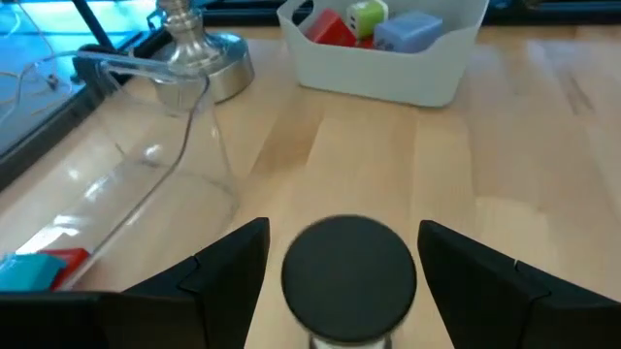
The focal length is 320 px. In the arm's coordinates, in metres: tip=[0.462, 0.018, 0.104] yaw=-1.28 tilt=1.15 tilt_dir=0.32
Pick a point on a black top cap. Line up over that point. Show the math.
Black top cap: pixel (349, 276)
Spot straight below the gripper: (342, 245)
Error right in the picture ≈ 0.001 m
Error up in the picture ≈ -0.012 m
Picture right, in the arm's axes = (cos(yaw), sin(yaw)) = (cos(-1.28), sin(-1.28)) = (0.287, -0.958)
Picture up, in the arm's axes = (-sin(yaw), cos(yaw)) = (0.958, 0.287)
Move = error right · picture right + error up · picture up = 0.001 · (0.287, -0.958) + (-0.012) · (0.958, 0.287) = (-0.011, -0.004) m
Target = tip + move = (0.462, 0.018) + (-0.011, -0.004) = (0.451, 0.014) m
Distance to move = √((-0.011)² + (-0.004)²) = 0.012 m
Lined up already (within 0.02 m)? 0.012 < 0.02, so yes
